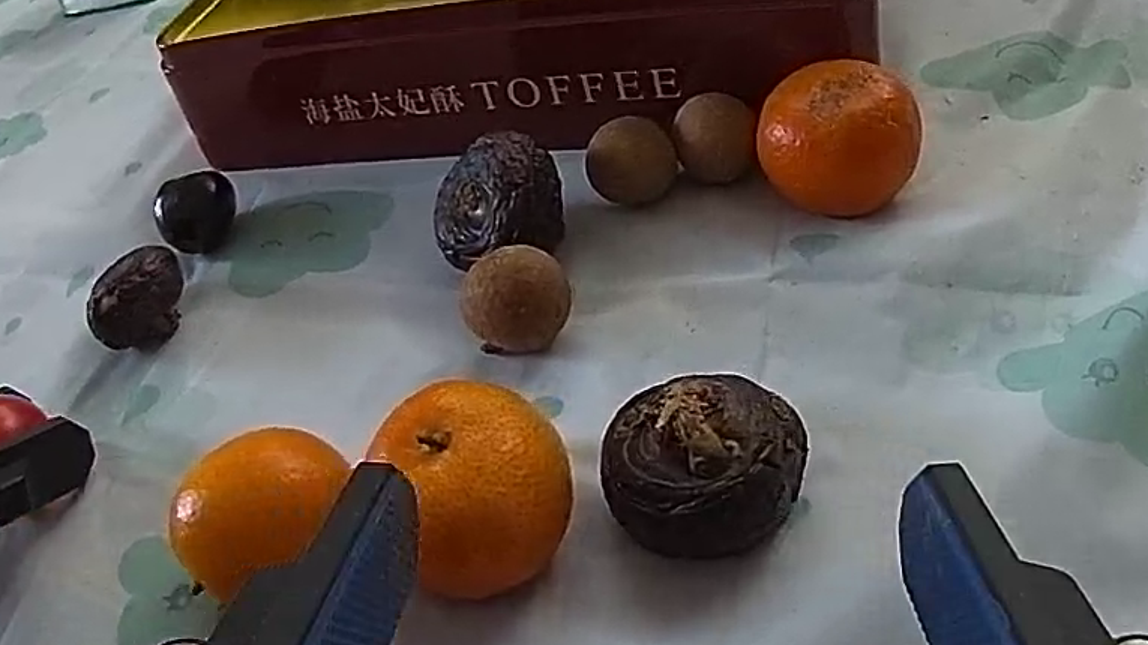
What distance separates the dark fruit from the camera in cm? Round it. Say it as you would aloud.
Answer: sixteen centimetres
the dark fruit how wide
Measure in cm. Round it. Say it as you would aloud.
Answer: four centimetres
